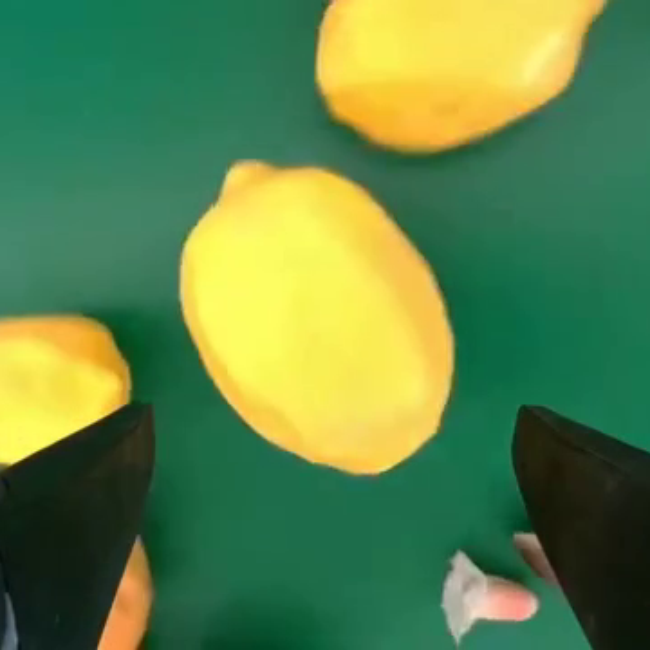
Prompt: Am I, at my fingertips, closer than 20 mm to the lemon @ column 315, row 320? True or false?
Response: false

